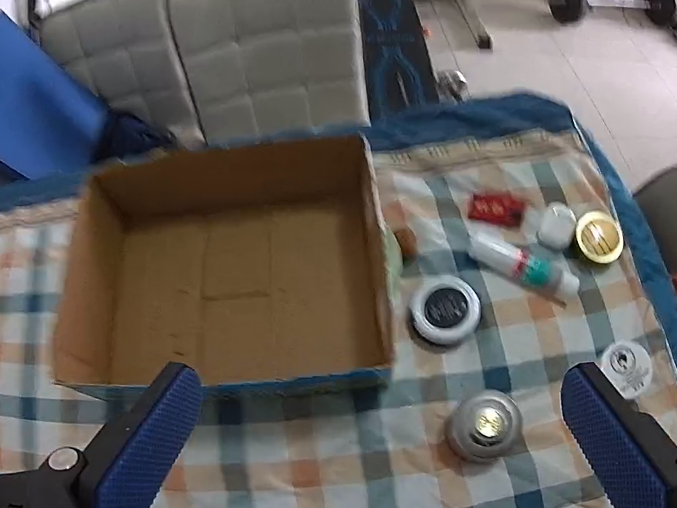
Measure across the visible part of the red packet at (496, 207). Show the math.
Physical size ~ 7.0 cm
Endpoints: (469, 201), (524, 214)
Apparent size = sqrt((524 - 469)**2 + (214 - 201)**2) = 57 px
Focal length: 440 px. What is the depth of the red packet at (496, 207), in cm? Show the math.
Depth = focal length * physical size / apparent size = 440 * 7.0 / 57 = 54.0 cm
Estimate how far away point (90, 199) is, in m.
0.417
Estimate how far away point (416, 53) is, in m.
1.544
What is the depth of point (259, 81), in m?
0.868
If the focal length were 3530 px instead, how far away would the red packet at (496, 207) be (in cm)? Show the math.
Depth = focal length * physical size / apparent size = 3530 * 7.0 / 57 = 433.5 cm
